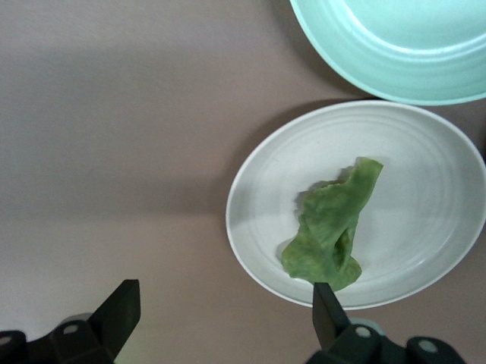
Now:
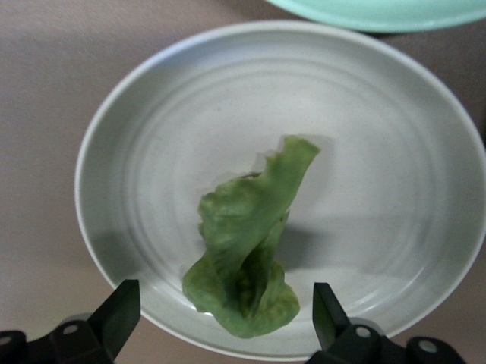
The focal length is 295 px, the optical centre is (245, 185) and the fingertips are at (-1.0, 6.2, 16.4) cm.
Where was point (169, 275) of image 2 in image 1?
[269, 252]
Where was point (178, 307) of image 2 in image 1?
[274, 275]
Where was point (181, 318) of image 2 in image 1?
[277, 282]
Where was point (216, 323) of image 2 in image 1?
[305, 283]
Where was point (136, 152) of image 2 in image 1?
[261, 170]
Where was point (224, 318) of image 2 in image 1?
[320, 274]
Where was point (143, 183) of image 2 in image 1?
[261, 189]
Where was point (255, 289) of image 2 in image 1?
[344, 253]
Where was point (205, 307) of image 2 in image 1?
[304, 270]
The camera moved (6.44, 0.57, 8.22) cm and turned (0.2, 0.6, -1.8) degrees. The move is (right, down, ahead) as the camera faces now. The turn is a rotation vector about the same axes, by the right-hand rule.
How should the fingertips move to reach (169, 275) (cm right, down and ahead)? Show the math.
Same point in image 1: (269, 252)
Lens distortion: small
Without the rotation = (269, 252) rotated by (-0.2, -0.6, 1.8) degrees = (264, 254)
Parallax in x = 264 - 169 = 95 px
Pixels from centre = 264 - 245 = 19 px
Depth = (focal length · move right - pixels from centre · move ahead) / parallax = (295 · 6.44 - 19 · 8.22) / 95 = (1899.8 - 156.18) / 95 = 1743.62 / 95 = 18.4 cm
Right of the camera = (x - centre x) · depth / focal length = (169 - 245) · 18.4 / 295 = -4.7 cm
Down from the camera = (y - centre y) · depth / focal length = (275 - 185) · 18.4 / 295 = 5.6 cm
From the fingertips = (right, down, depth) - fingertips = (-4.7, 5.6, 18.4) - (-1.0, 6.2, 16.4) = (-3.7, -0.6, 2.0) cm
If I closed now, would that point be between the fingertips? no
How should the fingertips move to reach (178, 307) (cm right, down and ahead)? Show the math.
Same point in image 1: (274, 275)
Lens distortion: small
Without the rotation = (274, 275) rotated by (-0.2, -0.6, 1.8) degrees = (268, 277)
Parallax in x = 268 - 178 = 90 px
Pixels from centre = 268 - 245 = 23 px
Depth = (focal length · move right - pixels from centre · move ahead) / parallax = (295 · 6.44 - 23 · 8.22) / 90 = (1899.8 - 189.06) / 90 = 1710.74 / 90 = 19.0 cm
Right of the camera = (x - centre x) · depth / focal length = (178 - 245) · 19.0 / 295 = -4.3 cm
Down from the camera = (y - centre y) · depth / focal length = (307 - 185) · 19.0 / 295 = 7.9 cm
From the fingertips = (right, down, depth) - fingertips = (-4.3, 7.9, 19.0) - (-1.0, 6.2, 16.4) = (-3.3, 1.7, 2.6) cm
If I closed now, would that point be between the fingertips? no
